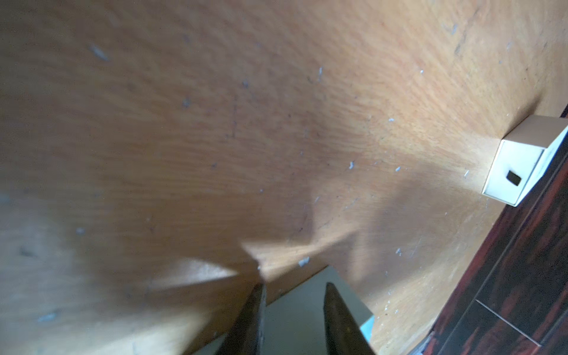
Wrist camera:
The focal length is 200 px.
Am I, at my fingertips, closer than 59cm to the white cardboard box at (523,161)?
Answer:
Yes.
